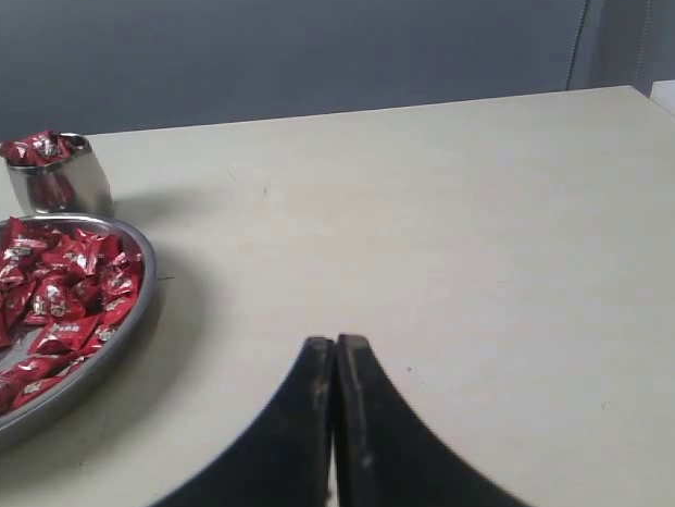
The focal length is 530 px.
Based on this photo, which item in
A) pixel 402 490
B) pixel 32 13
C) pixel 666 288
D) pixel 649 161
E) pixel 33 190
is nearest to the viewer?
pixel 402 490

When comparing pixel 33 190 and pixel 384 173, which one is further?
pixel 384 173

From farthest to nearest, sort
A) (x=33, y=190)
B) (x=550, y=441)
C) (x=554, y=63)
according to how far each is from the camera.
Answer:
(x=554, y=63), (x=33, y=190), (x=550, y=441)

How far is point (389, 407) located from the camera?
3.40 inches

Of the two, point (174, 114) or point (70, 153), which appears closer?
point (70, 153)

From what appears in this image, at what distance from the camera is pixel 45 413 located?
0.989 ft

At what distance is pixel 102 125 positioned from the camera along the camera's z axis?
2.965ft

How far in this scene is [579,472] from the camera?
27.7 cm

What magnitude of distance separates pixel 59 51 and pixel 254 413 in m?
0.752

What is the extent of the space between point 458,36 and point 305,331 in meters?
0.688

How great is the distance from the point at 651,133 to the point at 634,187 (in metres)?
0.117

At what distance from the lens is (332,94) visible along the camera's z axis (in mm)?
911

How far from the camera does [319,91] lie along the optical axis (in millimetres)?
906

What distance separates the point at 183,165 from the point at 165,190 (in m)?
0.054

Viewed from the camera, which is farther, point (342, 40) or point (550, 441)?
point (342, 40)

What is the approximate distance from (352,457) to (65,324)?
356mm

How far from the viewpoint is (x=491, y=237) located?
17.15 inches

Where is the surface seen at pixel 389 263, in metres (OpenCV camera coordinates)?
(0.041, 0.008, 0.420)

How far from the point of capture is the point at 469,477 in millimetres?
68

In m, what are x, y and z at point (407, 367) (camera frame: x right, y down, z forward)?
(0.044, 0.071, 0.339)

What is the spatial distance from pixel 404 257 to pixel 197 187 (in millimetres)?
238

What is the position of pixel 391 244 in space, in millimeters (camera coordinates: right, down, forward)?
(45, -8, 440)

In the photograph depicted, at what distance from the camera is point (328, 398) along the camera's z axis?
0.295ft
